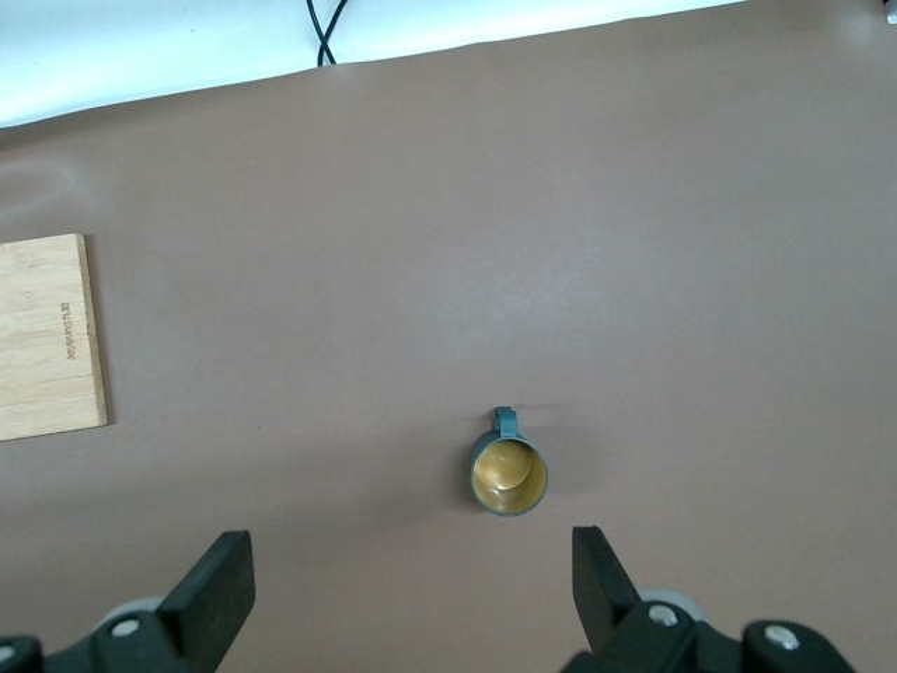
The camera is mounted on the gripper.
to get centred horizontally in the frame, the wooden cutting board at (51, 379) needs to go right.
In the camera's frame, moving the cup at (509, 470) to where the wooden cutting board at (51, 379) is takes 55.7 cm to the left, 11.0 cm up and 0.2 cm back.
